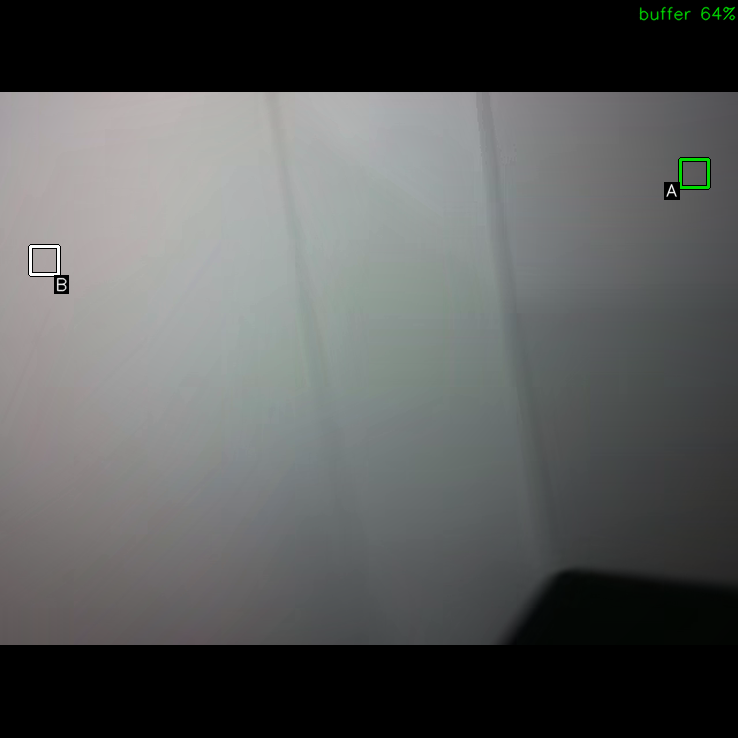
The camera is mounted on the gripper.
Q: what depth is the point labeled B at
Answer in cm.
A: 38.6 cm
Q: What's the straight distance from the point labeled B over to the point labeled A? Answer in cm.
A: 63.7 cm
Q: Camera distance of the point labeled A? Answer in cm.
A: 73.1 cm
